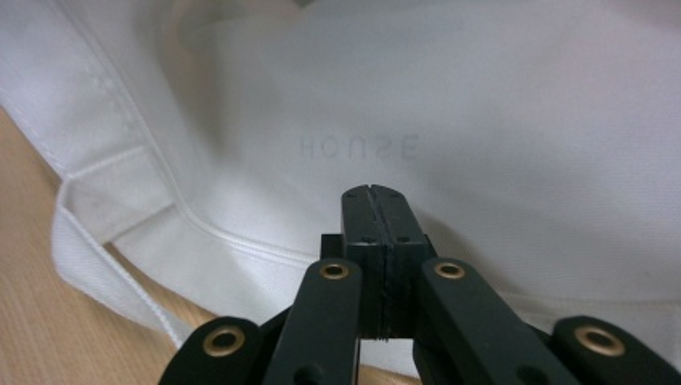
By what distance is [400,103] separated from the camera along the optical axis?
11.1 centimetres

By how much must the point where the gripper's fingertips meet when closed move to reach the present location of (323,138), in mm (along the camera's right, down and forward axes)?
(-15, -26, 16)

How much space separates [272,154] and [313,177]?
0.070 feet

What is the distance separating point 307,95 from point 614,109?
92 millimetres

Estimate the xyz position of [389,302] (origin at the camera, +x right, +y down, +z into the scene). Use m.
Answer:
(0.011, 0.025, 0.078)

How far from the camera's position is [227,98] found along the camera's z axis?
14.5cm

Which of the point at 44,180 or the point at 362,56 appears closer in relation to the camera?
the point at 362,56

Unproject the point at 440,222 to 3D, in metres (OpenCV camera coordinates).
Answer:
(0.034, 0.010, 0.116)

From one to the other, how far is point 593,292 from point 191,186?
0.506ft

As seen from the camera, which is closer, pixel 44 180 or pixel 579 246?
pixel 579 246

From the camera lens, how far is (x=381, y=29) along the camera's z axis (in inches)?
4.26

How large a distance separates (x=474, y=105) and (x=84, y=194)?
0.499ft

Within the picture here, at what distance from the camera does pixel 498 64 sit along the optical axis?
0.317ft

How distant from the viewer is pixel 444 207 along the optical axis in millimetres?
113

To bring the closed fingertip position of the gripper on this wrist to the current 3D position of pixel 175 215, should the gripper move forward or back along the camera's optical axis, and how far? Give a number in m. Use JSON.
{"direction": "forward", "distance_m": 0.037}

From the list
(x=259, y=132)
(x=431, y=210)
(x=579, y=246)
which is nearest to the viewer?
(x=579, y=246)

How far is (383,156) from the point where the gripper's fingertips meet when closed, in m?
0.02

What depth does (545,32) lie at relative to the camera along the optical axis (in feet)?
0.30

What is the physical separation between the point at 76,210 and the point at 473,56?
154 mm

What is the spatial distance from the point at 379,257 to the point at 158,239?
100mm

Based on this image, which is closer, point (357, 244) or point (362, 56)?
point (357, 244)

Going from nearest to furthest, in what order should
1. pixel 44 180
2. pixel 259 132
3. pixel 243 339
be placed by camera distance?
1. pixel 243 339
2. pixel 259 132
3. pixel 44 180

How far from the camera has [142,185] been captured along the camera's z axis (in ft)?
0.50

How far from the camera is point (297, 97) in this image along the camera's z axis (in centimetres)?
12.9

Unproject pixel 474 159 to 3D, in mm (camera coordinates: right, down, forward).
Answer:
(40, -10, 103)

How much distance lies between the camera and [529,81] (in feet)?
0.31

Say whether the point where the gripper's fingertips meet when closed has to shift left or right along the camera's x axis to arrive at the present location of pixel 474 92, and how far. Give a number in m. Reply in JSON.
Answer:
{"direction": "right", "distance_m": 0.030}
